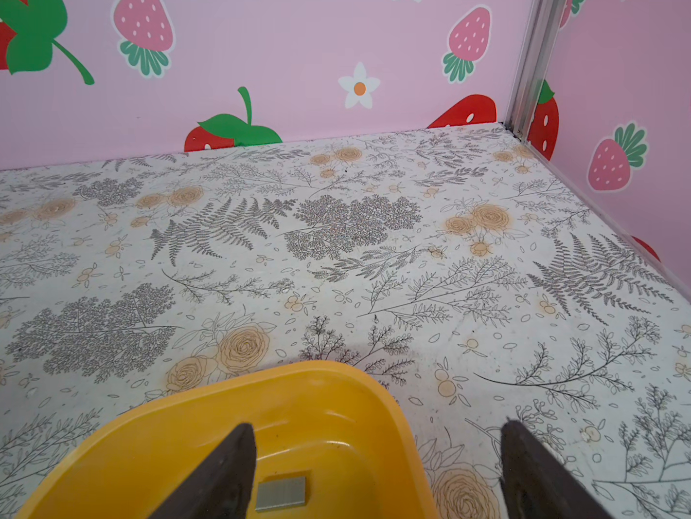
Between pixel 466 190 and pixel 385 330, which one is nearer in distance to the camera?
pixel 385 330

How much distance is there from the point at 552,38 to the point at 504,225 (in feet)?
1.067

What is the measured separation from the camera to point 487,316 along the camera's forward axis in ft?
0.869

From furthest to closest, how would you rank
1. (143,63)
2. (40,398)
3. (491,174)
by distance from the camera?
(143,63) > (491,174) > (40,398)

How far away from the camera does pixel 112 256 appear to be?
1.168ft

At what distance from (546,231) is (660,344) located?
0.449ft

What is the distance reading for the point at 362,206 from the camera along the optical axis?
38.5 cm

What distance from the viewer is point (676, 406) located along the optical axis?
20.1 centimetres

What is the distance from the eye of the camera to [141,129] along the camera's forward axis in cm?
51.9

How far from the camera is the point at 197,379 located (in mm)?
253

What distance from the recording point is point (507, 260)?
0.307m

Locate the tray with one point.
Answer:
(170, 452)

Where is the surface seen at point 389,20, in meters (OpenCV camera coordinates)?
(0.064, -0.317, 0.454)

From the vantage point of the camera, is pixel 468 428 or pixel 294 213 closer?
pixel 468 428

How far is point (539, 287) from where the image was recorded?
28.0cm

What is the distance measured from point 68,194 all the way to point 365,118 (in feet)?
1.360

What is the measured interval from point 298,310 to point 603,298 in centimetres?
26.7

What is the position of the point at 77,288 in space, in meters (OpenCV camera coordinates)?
(-0.244, 0.025, 0.329)
